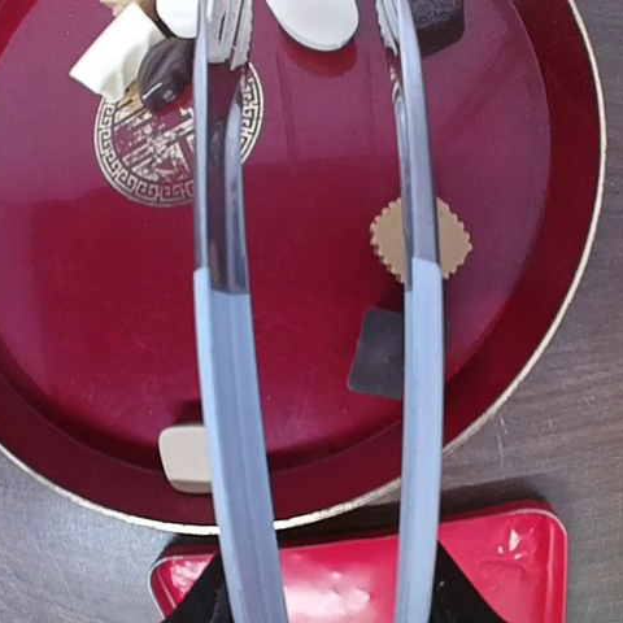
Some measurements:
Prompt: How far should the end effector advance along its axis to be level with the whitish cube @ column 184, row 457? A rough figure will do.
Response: 5 cm from the fingertips.

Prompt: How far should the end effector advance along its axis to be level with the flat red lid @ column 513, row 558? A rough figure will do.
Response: 4 cm from the fingertips.

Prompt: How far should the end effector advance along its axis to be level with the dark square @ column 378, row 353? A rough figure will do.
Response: 6 cm from the fingertips.

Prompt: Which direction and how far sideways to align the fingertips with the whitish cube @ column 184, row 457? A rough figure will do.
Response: That's 5 cm to the left.

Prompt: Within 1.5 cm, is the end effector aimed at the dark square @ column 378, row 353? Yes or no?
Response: No.

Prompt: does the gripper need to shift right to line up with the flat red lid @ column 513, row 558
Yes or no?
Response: Yes.

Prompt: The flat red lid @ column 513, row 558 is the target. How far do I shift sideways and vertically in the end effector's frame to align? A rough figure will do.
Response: It's 8 cm to the right and 8 cm down in the gripper's frame.

